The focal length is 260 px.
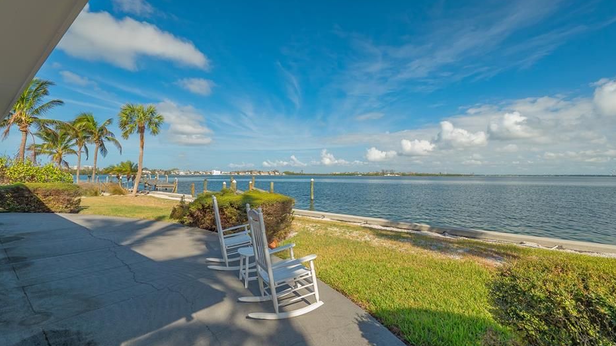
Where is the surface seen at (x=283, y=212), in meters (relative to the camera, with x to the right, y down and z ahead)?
(-0.64, 1.01, 6.87)

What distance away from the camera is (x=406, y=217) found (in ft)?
52.6

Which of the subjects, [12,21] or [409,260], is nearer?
[12,21]

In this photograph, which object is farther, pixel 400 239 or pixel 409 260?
pixel 400 239

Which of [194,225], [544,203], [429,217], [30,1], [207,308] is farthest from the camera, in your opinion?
[544,203]

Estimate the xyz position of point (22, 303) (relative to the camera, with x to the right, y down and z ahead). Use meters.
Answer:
(-3.08, 1.40, 2.81)

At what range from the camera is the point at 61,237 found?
585cm

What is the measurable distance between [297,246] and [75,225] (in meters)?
6.34

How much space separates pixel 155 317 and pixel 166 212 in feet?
32.7

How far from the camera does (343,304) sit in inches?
123

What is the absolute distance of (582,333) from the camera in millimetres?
1536

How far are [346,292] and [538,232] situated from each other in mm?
13748

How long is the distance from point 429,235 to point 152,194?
2547 centimetres

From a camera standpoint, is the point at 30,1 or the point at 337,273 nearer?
the point at 30,1

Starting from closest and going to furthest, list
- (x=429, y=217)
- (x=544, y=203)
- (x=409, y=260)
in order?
(x=409, y=260) → (x=429, y=217) → (x=544, y=203)

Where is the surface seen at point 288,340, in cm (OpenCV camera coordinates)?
(-18, 150, 236)

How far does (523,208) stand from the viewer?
20.6 metres

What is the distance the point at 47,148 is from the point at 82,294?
113ft

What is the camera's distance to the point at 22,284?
3.30 m

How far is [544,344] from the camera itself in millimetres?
1694

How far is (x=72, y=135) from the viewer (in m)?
24.8

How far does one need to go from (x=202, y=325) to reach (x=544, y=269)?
2.86 metres

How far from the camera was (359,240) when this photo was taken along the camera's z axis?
7.21 m
